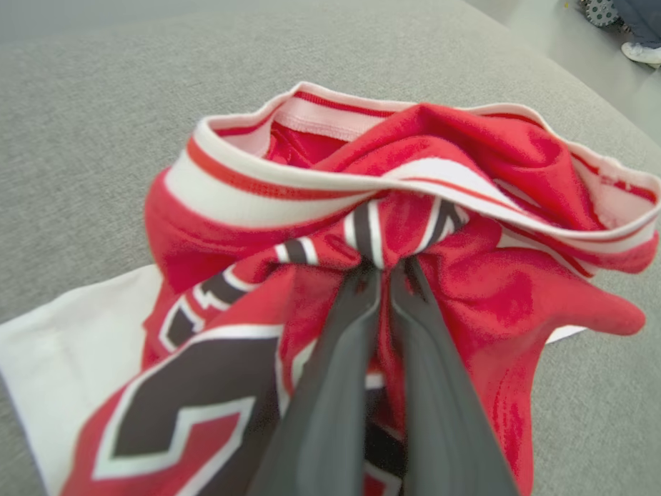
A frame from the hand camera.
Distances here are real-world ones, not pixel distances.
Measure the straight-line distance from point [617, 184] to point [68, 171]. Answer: 22.2 centimeters
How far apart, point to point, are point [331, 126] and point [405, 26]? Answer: 26.3 centimeters
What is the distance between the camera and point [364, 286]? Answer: 8.4 centimeters
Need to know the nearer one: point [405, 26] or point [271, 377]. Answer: Point [271, 377]
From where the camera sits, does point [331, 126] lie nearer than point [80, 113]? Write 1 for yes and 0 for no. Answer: 1
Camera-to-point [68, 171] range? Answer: 16.7 centimeters
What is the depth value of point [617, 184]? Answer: 10.2 centimeters
